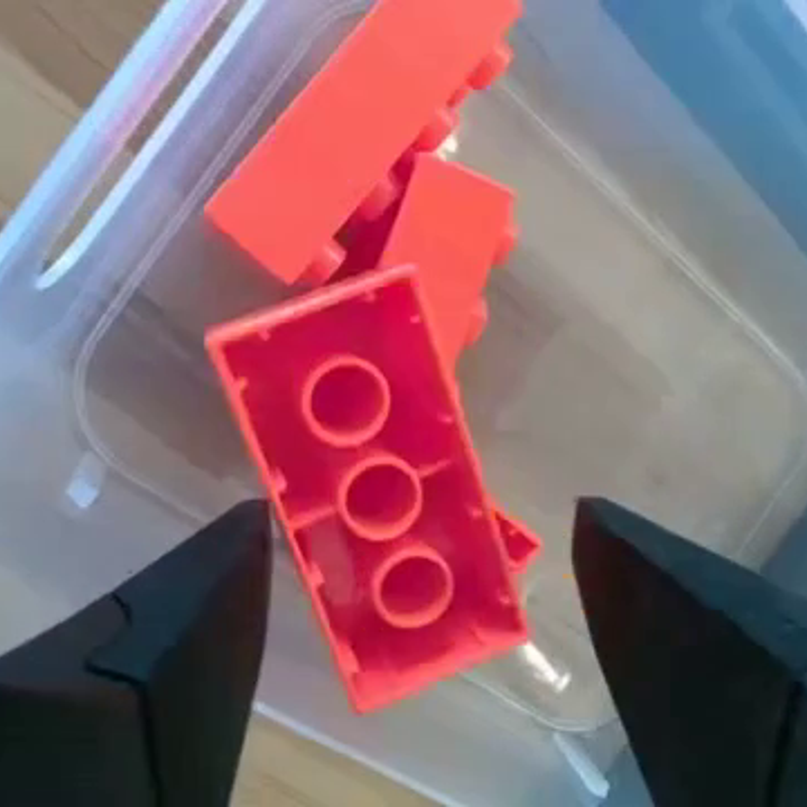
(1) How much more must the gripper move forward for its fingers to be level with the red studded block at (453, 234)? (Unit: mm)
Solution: 37 mm.
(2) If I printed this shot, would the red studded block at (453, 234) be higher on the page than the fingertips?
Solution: Yes.
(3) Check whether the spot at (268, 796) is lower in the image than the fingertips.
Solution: Yes.
